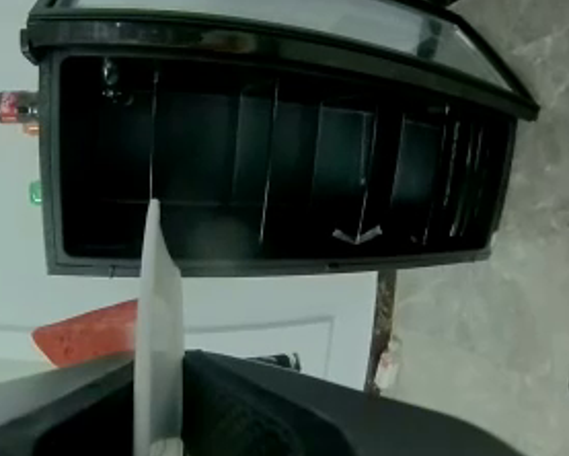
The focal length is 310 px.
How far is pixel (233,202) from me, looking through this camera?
0.802 meters.

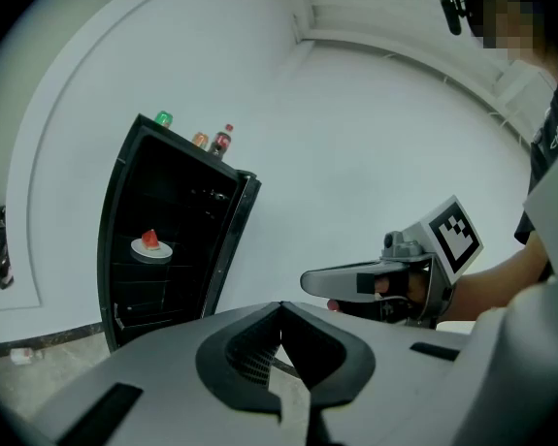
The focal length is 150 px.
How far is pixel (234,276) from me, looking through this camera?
0.913 meters.

